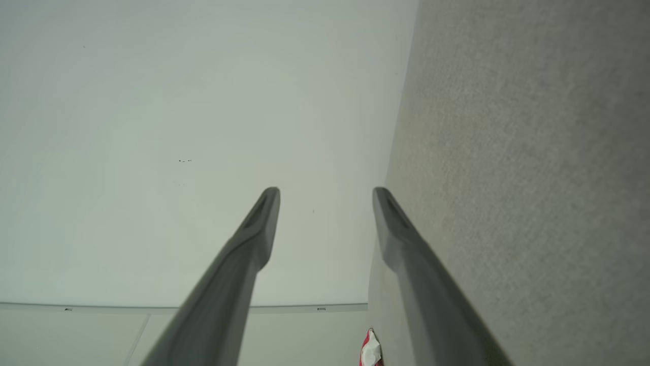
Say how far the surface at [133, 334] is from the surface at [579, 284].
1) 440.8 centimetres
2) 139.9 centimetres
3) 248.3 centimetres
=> 2
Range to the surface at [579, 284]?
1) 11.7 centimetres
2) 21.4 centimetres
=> 1
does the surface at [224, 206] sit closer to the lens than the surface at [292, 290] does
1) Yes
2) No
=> 1
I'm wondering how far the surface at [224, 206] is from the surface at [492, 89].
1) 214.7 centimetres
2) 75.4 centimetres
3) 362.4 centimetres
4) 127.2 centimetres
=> 2
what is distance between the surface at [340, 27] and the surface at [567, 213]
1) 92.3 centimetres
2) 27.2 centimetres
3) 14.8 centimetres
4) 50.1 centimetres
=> 4
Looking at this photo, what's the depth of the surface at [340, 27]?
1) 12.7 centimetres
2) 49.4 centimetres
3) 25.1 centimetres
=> 2
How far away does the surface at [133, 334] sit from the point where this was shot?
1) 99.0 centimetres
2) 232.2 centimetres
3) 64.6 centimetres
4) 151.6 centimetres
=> 1
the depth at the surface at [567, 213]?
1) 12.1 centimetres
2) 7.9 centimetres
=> 1
